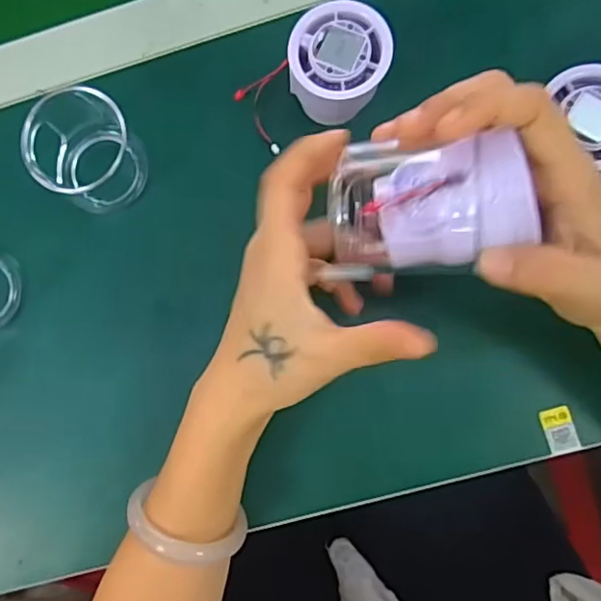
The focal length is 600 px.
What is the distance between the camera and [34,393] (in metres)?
0.359

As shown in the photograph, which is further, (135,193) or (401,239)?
(135,193)

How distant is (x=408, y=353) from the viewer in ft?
0.757

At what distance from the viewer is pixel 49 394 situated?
0.360 meters

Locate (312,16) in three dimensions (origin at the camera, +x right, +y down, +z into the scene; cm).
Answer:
(0.5, -14.9, 31.9)

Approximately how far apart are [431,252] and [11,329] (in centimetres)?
26.0

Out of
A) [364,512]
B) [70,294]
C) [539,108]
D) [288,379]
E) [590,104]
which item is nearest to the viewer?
[539,108]

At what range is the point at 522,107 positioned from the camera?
22.6 cm

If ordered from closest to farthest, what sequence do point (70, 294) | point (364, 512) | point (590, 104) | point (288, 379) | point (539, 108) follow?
point (539, 108) → point (288, 379) → point (590, 104) → point (70, 294) → point (364, 512)

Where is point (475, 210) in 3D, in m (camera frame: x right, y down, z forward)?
(0.064, -0.033, 0.233)

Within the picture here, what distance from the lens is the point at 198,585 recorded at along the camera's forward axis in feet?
0.991

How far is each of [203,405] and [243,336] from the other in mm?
45

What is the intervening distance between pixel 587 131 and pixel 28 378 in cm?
34.1

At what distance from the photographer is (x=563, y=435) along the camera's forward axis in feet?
1.173

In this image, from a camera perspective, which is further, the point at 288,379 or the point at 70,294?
the point at 70,294

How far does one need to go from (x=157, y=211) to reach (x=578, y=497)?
0.846 m

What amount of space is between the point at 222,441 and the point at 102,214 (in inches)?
6.65

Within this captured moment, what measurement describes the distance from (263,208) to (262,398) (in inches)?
3.37

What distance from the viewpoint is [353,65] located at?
316mm

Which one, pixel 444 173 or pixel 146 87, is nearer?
pixel 444 173

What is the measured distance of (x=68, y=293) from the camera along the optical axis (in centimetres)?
36.0

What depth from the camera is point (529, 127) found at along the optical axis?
0.232 meters

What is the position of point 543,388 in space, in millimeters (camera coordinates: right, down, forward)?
(135, 50, 357)
